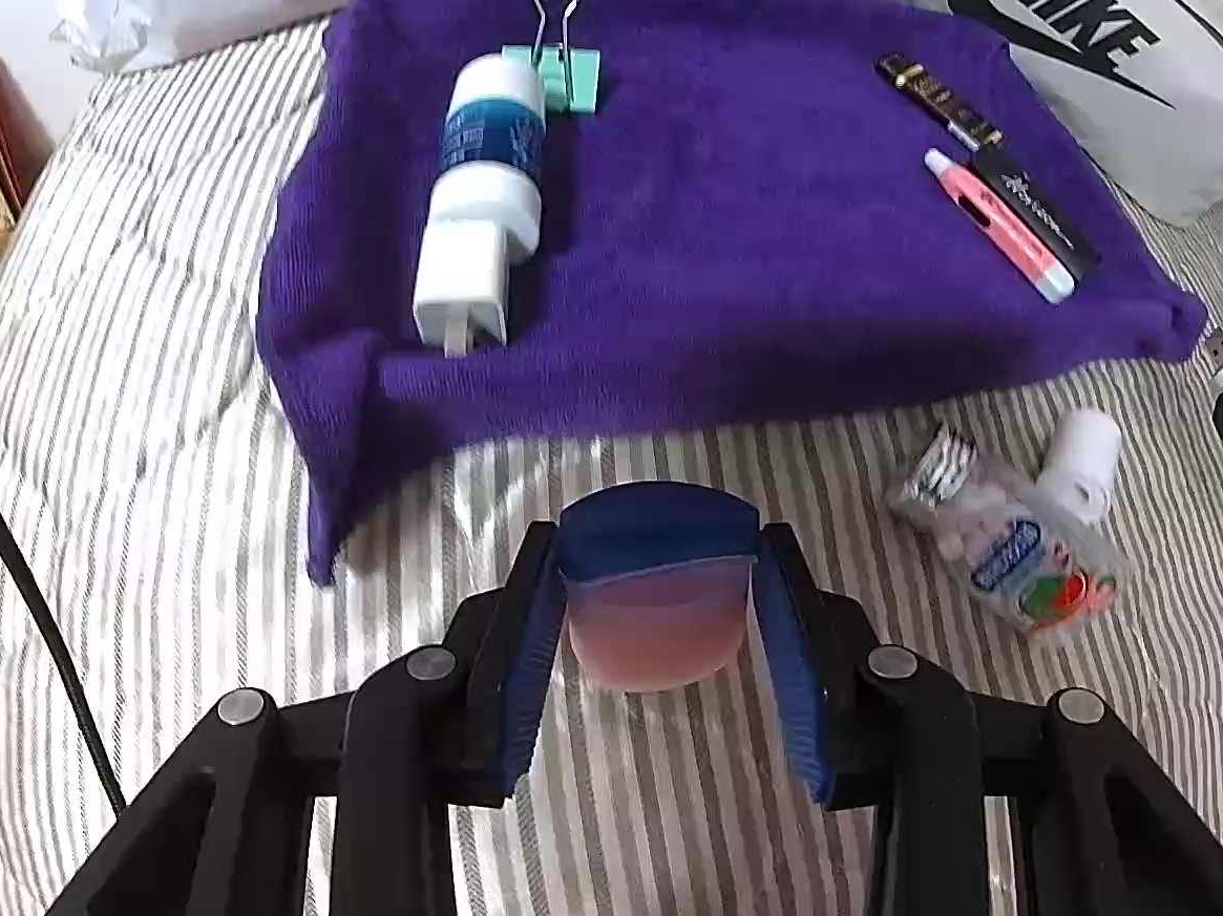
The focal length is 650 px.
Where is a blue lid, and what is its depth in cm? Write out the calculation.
Position in the image: (636, 527)
Edge pixels: (557, 541), (756, 509)
Size in the image = √((756 - 557)² + (541 - 509)²) = 202 px
Real size ≈ 3.5 cm
Distance = focal length · real size / size in the image = 650 · 3.5 / 202 = 11.3 cm
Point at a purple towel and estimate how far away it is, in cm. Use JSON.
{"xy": [753, 248], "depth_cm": 22.9}
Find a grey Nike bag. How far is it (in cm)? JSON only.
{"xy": [1161, 24], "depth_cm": 23.6}
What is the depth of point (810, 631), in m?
0.09
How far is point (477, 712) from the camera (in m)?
0.07
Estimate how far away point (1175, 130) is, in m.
0.26
